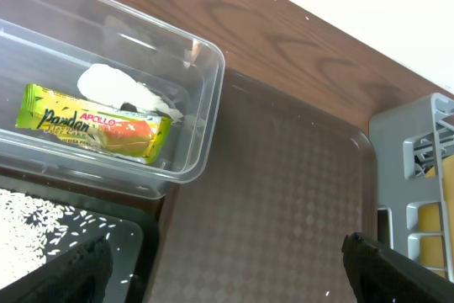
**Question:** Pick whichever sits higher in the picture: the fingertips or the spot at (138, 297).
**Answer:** the fingertips

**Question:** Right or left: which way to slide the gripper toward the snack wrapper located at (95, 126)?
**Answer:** left

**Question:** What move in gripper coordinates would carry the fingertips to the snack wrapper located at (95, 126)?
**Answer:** left: 13.0 centimetres, then down: 2.4 centimetres, then forward: 18.1 centimetres

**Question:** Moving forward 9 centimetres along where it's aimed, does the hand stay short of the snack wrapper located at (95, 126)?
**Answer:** yes

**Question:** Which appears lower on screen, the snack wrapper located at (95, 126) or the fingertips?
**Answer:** the fingertips

